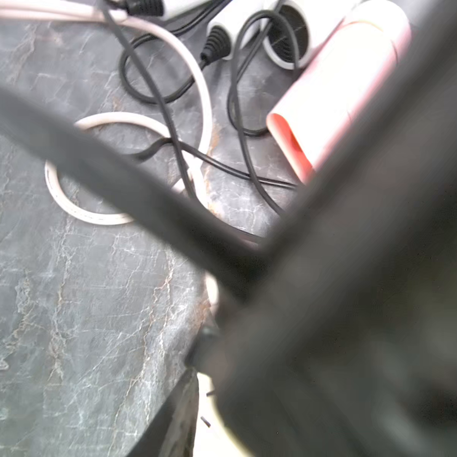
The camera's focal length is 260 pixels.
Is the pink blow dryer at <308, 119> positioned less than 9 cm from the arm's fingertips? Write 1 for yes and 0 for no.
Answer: 0
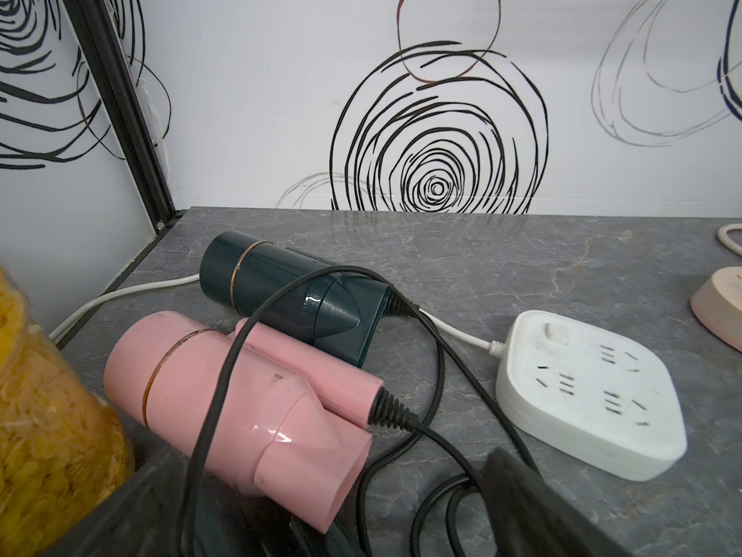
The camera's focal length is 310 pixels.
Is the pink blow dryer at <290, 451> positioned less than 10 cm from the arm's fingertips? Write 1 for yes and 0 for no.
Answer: 1
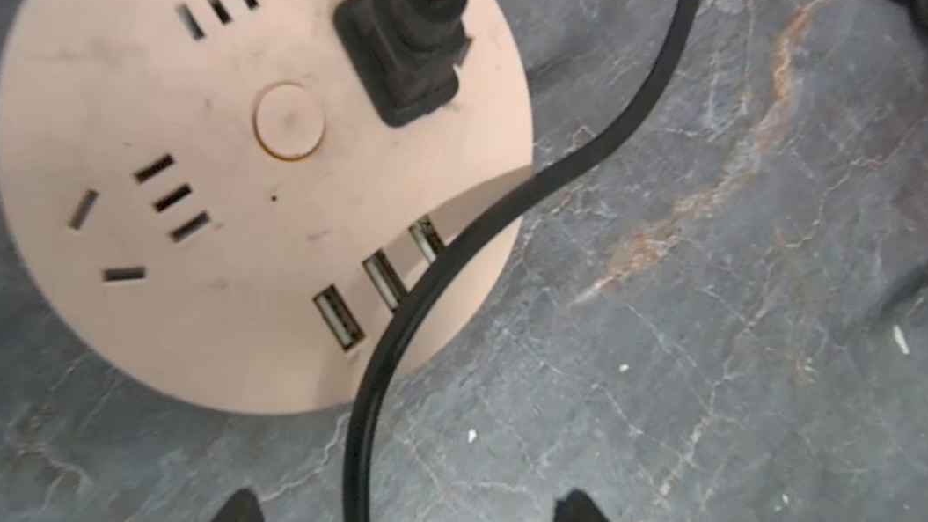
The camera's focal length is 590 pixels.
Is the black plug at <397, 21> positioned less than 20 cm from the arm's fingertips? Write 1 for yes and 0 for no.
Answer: 1
